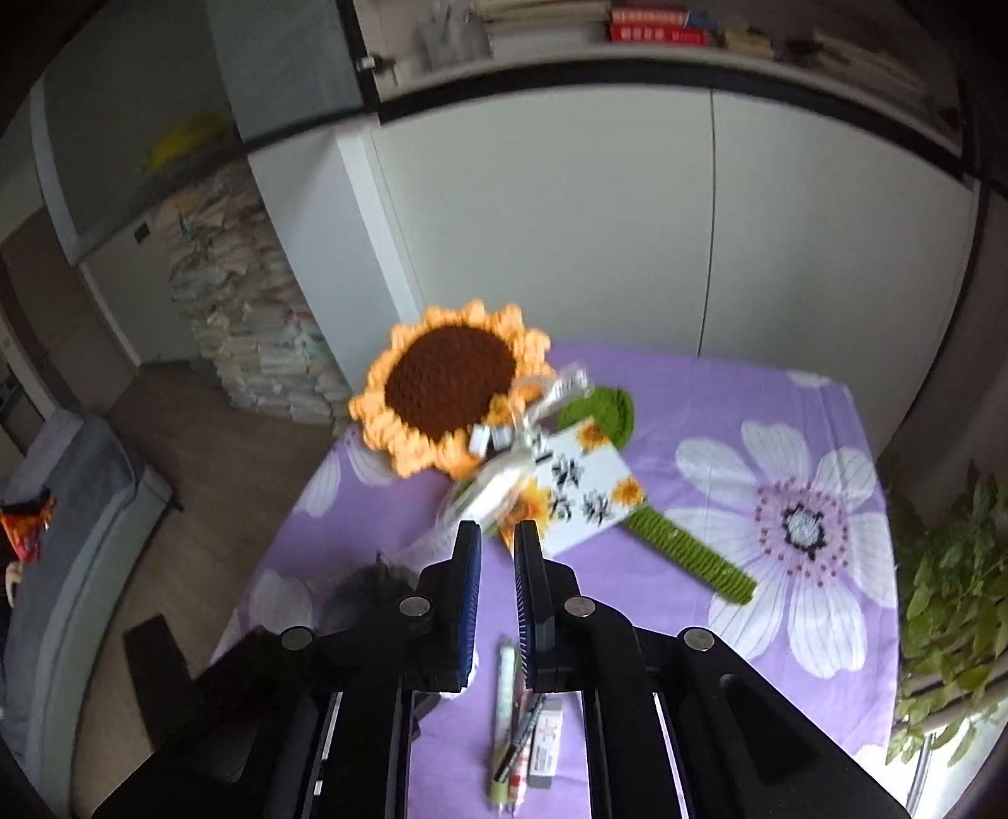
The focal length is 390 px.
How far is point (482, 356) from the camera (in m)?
0.35
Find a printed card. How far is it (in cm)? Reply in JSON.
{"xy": [583, 490], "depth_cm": 28.5}
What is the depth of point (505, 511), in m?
0.28
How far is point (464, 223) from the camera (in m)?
0.57
